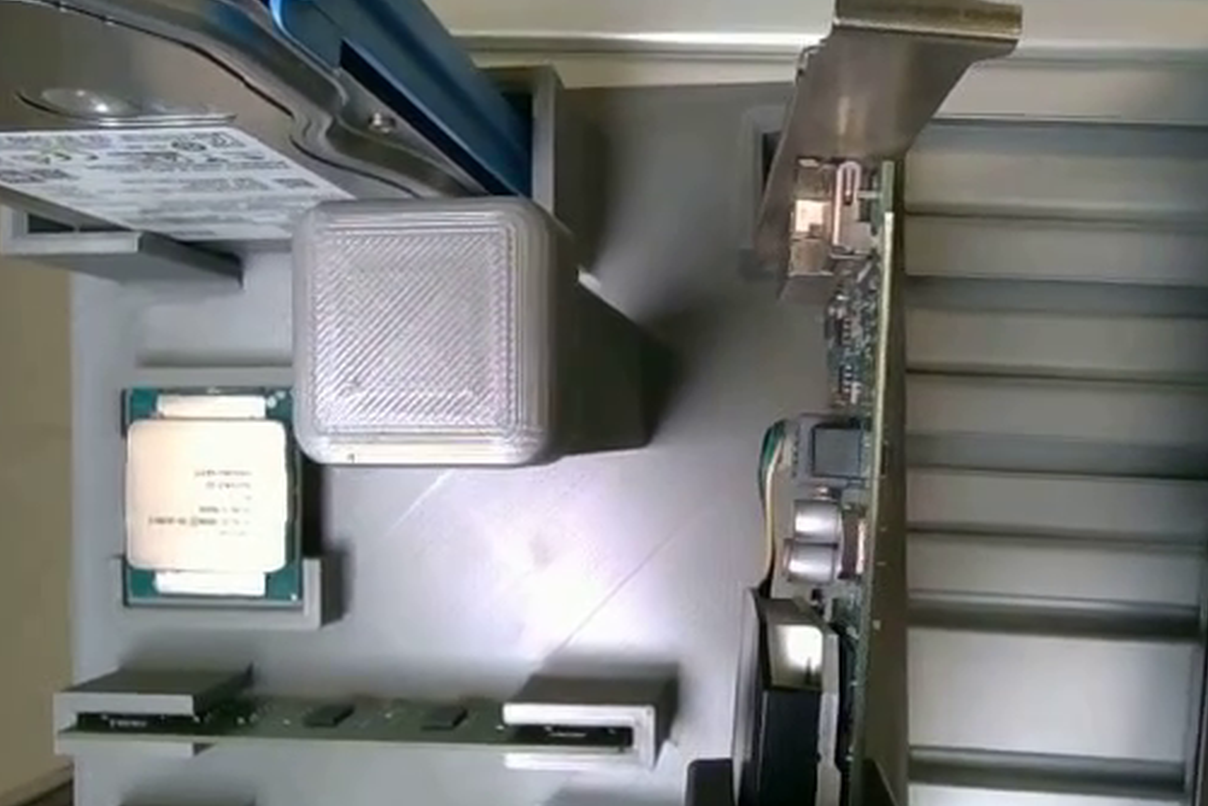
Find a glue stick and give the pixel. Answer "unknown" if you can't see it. unknown
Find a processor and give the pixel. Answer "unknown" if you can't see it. (213, 479)
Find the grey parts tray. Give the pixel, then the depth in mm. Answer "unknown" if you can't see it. (669, 570), 239 mm
